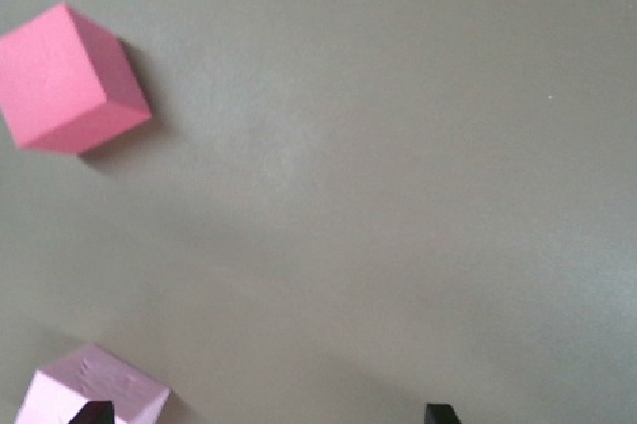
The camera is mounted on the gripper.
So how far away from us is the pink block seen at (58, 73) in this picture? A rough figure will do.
28 cm

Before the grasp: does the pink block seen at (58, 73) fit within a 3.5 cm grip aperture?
No

